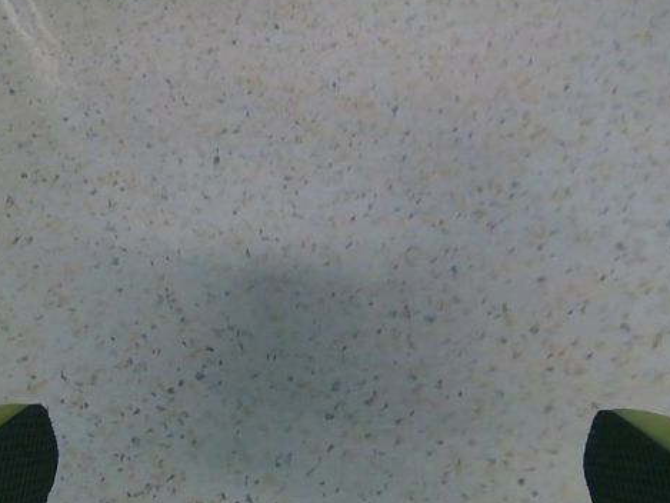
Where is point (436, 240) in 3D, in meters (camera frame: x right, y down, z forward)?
(0.045, -0.005, 0.249)

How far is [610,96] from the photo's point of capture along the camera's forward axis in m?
0.291

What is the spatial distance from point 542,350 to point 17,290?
0.225 m

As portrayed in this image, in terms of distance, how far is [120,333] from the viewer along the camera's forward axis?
23.1 centimetres

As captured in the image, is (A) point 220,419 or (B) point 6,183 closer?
(A) point 220,419

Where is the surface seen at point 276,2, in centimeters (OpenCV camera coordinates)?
(-3.7, -15.7, 34.3)

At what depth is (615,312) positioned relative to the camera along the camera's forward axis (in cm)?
22.9

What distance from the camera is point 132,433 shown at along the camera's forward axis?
0.209m

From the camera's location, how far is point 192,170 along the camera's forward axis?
27.5 centimetres

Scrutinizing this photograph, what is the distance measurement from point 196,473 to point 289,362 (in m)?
0.053

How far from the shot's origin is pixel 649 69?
30.0cm

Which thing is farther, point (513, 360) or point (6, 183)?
point (6, 183)

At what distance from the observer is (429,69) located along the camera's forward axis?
306mm

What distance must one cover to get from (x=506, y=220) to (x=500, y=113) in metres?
0.067

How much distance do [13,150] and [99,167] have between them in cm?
5.3

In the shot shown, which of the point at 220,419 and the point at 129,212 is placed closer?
the point at 220,419

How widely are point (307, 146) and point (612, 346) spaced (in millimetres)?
162

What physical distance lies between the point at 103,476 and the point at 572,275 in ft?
0.661

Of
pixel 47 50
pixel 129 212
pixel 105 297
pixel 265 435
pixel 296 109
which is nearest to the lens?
pixel 265 435

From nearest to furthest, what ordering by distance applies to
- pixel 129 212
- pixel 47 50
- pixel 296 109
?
pixel 129 212 < pixel 296 109 < pixel 47 50

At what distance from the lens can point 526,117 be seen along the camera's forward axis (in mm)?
285

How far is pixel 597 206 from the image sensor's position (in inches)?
10.06

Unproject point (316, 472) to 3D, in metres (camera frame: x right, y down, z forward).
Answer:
(-0.007, 0.079, 0.201)
